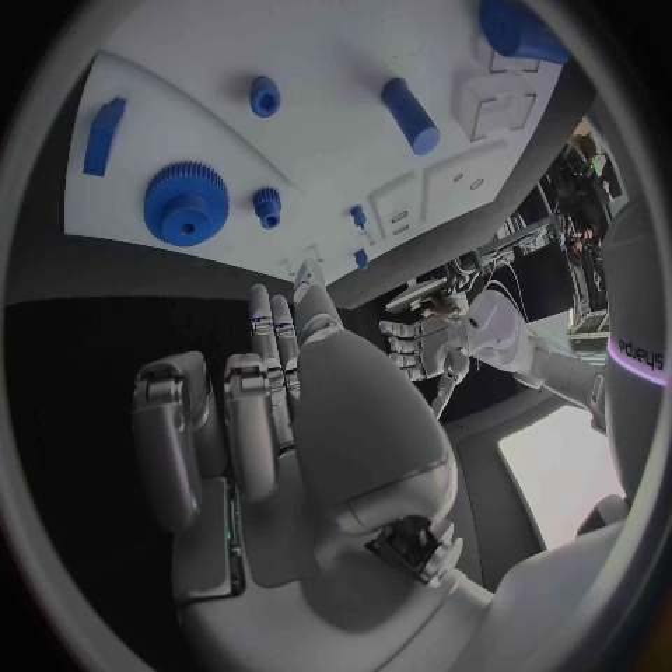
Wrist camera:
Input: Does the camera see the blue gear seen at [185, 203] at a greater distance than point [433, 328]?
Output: no
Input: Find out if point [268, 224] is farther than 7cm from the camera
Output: yes
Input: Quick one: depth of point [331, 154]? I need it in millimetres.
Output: 107mm
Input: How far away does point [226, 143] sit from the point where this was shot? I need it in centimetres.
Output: 7.8cm
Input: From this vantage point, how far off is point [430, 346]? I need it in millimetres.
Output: 327mm
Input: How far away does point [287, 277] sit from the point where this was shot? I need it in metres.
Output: 0.281m
